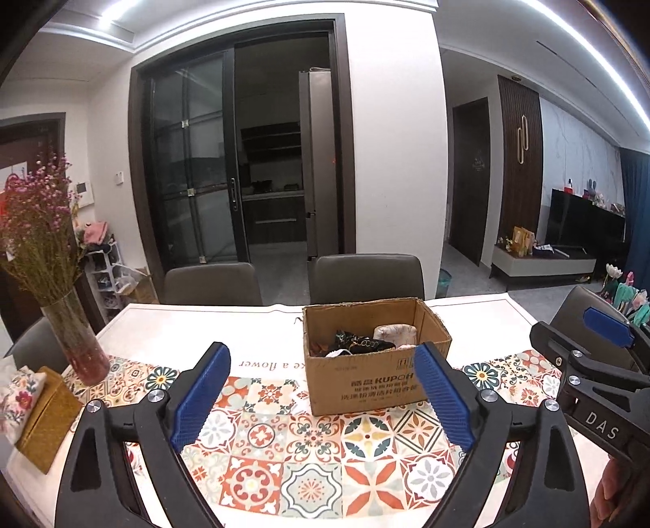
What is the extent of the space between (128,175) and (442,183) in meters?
2.154

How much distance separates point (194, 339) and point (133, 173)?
5.017 feet

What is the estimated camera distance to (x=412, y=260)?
797 millimetres

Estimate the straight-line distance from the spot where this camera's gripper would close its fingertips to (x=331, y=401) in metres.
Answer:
0.303

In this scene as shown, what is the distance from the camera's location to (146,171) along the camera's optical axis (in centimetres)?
138.5

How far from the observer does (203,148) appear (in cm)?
136.6

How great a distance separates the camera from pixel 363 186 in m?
1.379

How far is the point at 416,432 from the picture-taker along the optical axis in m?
0.348

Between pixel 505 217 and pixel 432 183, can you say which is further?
pixel 505 217

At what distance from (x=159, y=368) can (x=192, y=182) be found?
1.395m

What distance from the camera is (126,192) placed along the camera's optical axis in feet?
4.426

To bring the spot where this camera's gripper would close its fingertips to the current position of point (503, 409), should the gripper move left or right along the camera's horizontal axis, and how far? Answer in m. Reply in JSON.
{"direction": "right", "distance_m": 0.063}

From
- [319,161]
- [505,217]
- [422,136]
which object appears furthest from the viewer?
[505,217]

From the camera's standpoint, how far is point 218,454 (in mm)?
317

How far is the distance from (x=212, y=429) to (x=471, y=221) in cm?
339.8

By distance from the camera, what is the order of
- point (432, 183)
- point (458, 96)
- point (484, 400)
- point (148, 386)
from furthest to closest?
point (458, 96) → point (432, 183) → point (148, 386) → point (484, 400)

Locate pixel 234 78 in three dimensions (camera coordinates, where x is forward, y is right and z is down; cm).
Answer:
(115.8, -56.8, -127.7)

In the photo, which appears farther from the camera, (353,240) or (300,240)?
(300,240)

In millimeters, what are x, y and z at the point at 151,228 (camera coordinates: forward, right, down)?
(1561, -1302, -368)

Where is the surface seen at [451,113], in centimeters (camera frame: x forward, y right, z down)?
(272.7, 188.4, -237.7)

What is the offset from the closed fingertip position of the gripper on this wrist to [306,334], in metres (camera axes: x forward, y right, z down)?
(0.257, -0.025, 0.056)

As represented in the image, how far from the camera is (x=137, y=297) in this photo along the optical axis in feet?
4.871

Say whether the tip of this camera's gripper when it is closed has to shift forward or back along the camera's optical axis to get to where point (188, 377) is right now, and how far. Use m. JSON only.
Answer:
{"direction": "back", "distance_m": 0.050}

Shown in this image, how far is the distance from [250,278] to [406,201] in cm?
107.0

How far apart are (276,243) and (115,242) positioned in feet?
7.509

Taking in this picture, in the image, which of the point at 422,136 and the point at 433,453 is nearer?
the point at 433,453

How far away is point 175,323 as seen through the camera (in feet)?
2.212
